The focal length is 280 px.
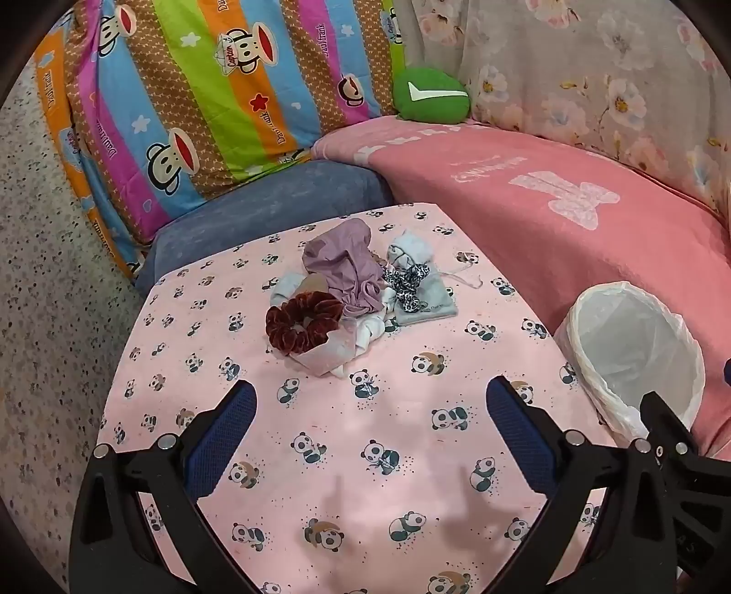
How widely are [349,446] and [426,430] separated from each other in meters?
0.074

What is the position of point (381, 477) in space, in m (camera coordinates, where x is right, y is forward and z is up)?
(0.008, 0.211, -0.156)

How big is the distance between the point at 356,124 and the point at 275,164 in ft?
1.261

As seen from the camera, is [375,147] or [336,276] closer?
[336,276]

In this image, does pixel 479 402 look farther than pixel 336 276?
No

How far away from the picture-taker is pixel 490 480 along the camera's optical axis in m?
0.191

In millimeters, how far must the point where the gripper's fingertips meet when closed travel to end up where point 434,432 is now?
149

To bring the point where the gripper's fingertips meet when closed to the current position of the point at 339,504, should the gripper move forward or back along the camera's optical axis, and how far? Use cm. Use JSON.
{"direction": "forward", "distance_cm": 6.5}

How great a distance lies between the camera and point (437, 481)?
0.201 m

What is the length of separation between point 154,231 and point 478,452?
3.530 ft

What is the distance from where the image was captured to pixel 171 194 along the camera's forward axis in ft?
2.362

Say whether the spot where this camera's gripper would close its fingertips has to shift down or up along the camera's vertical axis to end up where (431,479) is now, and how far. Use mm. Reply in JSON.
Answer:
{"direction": "down", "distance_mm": 121}

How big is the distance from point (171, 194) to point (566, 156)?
1.289 meters

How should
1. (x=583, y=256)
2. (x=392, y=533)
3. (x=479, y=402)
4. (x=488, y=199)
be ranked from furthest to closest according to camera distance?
(x=488, y=199) → (x=583, y=256) → (x=479, y=402) → (x=392, y=533)

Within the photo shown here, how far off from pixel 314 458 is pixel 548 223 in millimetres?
481

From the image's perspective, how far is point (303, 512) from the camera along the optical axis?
0.191m

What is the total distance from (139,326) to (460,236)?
636mm

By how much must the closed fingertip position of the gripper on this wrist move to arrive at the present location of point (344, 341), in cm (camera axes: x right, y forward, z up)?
(-2.8, 16.3, -0.9)

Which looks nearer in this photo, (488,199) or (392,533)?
(392,533)

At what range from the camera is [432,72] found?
0.955 metres

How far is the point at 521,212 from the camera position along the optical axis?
0.435 meters

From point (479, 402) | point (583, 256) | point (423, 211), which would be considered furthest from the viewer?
point (423, 211)

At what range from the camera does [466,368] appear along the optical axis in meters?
0.278

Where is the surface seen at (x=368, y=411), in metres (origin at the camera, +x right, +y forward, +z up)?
(-0.004, 0.259, -0.109)

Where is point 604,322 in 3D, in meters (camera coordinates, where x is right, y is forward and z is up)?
(0.370, 0.333, -0.037)

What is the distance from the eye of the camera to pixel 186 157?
2.258 ft

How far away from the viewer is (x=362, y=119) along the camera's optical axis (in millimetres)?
1029
